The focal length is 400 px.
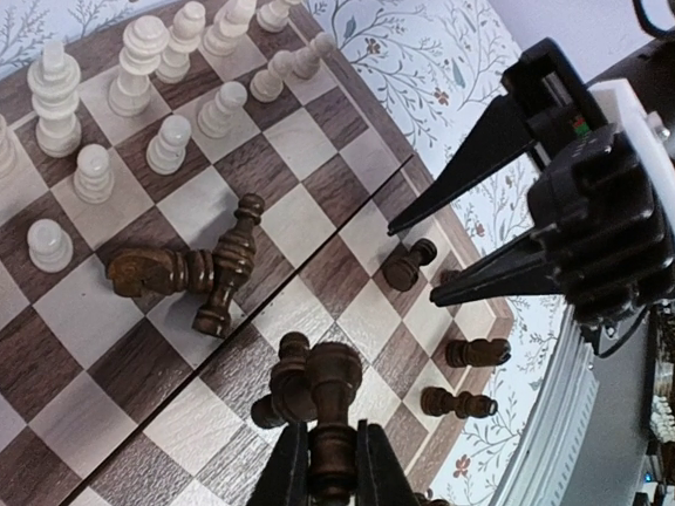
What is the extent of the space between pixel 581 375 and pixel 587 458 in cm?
11.4

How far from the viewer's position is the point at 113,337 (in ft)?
0.411

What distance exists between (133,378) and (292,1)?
0.184m

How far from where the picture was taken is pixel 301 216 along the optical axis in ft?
0.591

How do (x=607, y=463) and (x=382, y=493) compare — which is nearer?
(x=382, y=493)

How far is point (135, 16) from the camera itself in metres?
0.157

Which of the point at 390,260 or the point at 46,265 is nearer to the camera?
the point at 46,265

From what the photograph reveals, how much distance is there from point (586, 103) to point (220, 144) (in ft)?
0.479

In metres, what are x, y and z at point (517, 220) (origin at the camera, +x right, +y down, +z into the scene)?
(0.166, -0.029, 0.344)

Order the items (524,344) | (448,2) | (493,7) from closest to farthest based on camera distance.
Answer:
1. (524,344)
2. (448,2)
3. (493,7)

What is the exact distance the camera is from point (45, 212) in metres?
0.118

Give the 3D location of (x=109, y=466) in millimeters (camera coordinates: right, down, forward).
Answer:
(-81, 77, 113)

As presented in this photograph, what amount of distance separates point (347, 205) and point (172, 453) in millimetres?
137

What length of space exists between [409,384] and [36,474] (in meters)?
0.176

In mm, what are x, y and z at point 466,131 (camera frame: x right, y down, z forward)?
(112, -104, 323)

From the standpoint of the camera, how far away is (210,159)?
160 mm

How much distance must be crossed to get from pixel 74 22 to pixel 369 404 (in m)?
0.246

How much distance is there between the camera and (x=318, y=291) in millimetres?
178

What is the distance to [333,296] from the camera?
18.2cm

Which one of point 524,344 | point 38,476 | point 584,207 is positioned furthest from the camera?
point 524,344

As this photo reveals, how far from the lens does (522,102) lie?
0.137 meters

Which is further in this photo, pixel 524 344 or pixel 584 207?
pixel 524 344

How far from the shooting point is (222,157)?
0.163m
